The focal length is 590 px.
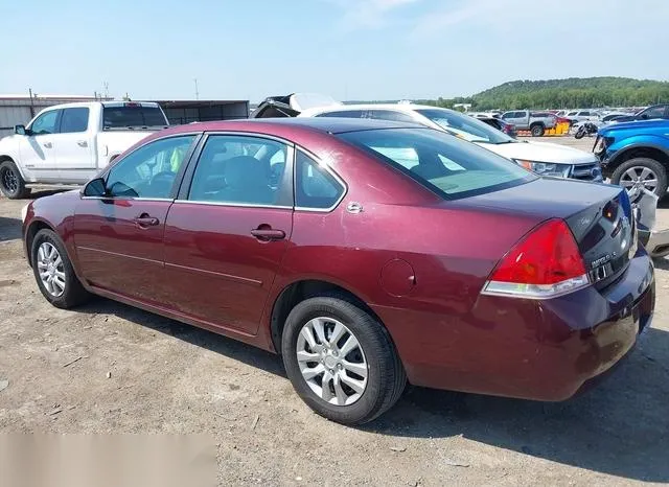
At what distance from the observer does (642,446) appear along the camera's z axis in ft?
9.45

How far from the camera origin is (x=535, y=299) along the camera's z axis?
2471 mm

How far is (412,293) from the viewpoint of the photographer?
2.72 m

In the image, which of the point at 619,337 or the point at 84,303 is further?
the point at 84,303

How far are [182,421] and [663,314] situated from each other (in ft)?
12.0

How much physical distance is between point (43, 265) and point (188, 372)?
2.10 metres

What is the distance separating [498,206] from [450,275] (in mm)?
421

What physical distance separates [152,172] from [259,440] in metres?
2.07

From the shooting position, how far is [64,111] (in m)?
11.0

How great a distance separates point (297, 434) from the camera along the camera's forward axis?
3098mm

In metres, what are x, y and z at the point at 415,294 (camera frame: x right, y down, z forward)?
(0.37, 0.23, 2.72)

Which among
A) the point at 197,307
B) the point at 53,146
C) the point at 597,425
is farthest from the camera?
the point at 53,146

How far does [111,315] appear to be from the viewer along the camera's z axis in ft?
16.2

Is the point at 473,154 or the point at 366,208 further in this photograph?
the point at 473,154

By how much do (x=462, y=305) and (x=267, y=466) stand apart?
1212 mm

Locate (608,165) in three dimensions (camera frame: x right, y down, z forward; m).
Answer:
(4.24, -1.20, 9.13)

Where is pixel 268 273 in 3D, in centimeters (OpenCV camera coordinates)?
(-36, 16, 324)

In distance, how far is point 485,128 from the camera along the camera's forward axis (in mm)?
8750

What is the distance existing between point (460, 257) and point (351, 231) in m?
0.56

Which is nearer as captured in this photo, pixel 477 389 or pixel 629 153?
pixel 477 389

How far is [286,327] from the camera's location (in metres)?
3.25

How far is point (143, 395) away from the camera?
355 cm

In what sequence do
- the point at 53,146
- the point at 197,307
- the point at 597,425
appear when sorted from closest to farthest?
the point at 597,425, the point at 197,307, the point at 53,146
